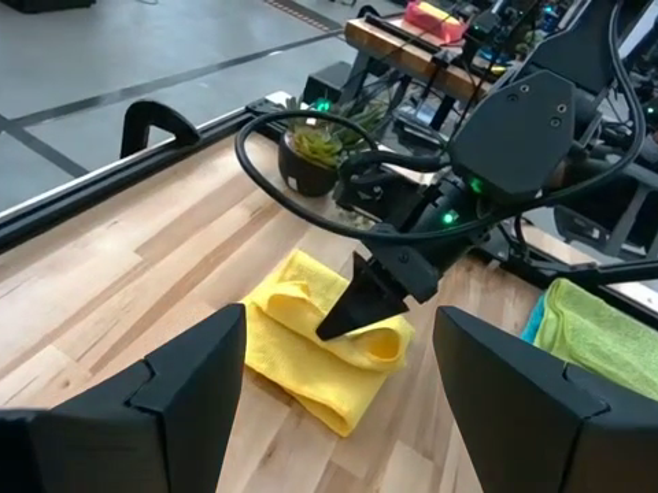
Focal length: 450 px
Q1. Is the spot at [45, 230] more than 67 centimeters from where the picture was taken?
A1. No.

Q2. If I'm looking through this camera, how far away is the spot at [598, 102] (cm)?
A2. 28.7 centimeters.

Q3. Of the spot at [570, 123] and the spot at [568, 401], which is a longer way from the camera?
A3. The spot at [570, 123].

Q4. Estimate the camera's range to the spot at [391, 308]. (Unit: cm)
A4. 34.1 centimeters.

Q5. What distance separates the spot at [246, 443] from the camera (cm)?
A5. 31.9 centimeters.

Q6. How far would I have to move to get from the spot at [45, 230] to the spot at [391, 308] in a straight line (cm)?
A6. 31.7 centimeters.

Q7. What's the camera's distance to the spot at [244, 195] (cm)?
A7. 54.4 centimeters.

